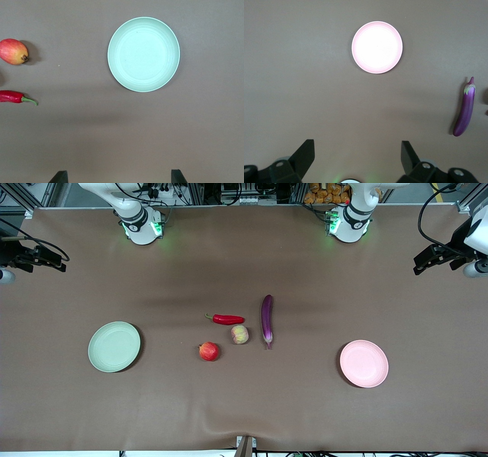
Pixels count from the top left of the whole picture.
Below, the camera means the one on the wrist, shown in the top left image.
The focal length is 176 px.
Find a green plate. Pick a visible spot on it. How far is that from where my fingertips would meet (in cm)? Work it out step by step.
Where the fingertips would meet: pixel (119, 172), depth: about 16.4 cm
Green plate: pixel (144, 53), depth: about 55.5 cm
Ahead = object depth - fingertip depth = 55.5 - 16.4 = 39.1 cm
Right of the fingertips: about 5.1 cm
Down from the fingertips: about -23.5 cm
Distance = sqrt(ahead^2 + right^2 + down^2) = sqrt(39.1^2 + 5.1^2 + (-23.5)^2) = 45.9 cm
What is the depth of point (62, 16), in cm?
53.7
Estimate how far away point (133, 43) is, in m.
0.547
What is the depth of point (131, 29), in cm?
53.2
